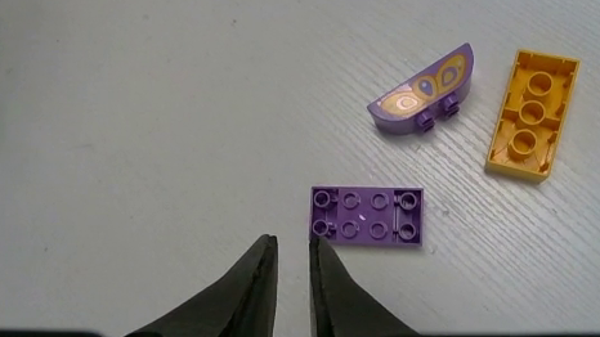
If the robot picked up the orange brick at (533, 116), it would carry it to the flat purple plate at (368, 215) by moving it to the left in the frame.
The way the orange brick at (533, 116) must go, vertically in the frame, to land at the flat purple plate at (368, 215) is down.
